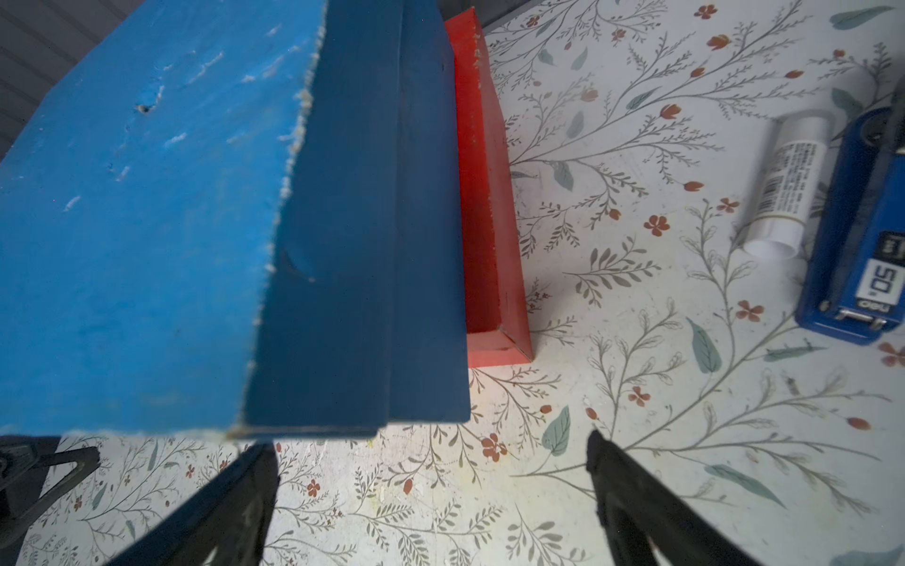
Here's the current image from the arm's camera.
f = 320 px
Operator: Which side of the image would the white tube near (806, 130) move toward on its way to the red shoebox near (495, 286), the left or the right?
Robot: left
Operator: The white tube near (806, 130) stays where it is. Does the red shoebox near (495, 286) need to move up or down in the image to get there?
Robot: up
